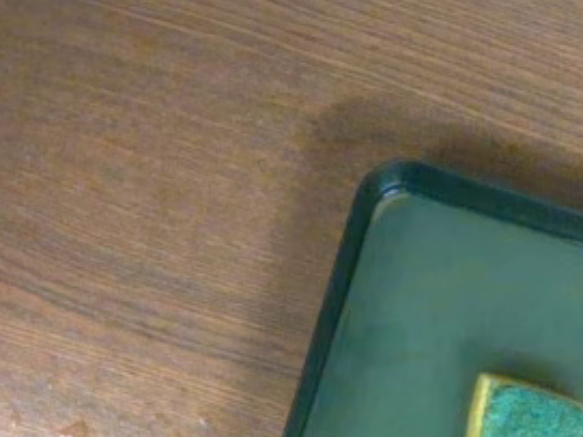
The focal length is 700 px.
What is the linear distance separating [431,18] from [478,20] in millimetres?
27

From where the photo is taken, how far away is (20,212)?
0.400 m

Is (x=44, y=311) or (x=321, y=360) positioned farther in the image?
(x=44, y=311)

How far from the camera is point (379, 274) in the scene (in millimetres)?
366

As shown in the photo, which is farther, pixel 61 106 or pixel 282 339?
pixel 61 106

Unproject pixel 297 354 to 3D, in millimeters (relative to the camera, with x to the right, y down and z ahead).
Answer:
(4, 71, 368)

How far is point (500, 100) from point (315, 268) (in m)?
0.137

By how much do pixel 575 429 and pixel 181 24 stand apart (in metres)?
0.299

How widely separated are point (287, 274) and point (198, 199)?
0.062 metres

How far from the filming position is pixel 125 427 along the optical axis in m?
0.372

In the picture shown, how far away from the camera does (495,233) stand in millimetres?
362

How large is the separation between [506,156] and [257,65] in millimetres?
145

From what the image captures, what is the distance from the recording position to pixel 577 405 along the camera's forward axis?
12.62 inches

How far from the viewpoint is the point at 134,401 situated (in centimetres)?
37.4

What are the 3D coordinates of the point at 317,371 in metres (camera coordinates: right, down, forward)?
(0.014, 0.079, 0.358)

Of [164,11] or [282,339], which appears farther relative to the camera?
[164,11]

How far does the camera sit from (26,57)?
41.5 cm

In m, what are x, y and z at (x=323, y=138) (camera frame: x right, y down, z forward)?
(0.019, -0.043, 0.387)

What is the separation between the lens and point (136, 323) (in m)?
0.381

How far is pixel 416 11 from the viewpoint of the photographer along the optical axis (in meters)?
0.394

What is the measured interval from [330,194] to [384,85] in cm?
6.8
